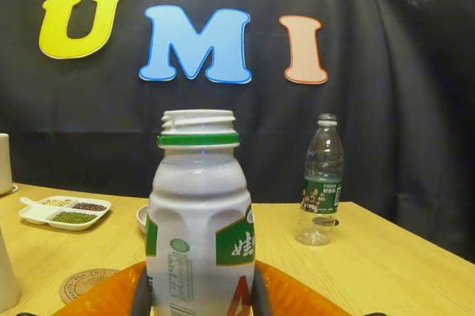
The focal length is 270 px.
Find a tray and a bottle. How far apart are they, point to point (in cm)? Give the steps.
Tray: at (48, 207), depth ≈ 43.3 cm
Bottle: at (200, 214), depth ≈ 10.2 cm
Offset across the image ≈ 29.0 cm
Depth offset = 43.3 − 10.2 = 33.1 cm
Distance = √(offset across the image² + depth offset²) = √(29.0² + 33.1²) = 44.0 cm
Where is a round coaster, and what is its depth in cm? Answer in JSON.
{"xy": [85, 280], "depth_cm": 23.2}
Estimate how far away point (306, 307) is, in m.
0.09
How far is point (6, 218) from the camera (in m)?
0.38
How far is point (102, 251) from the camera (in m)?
0.32
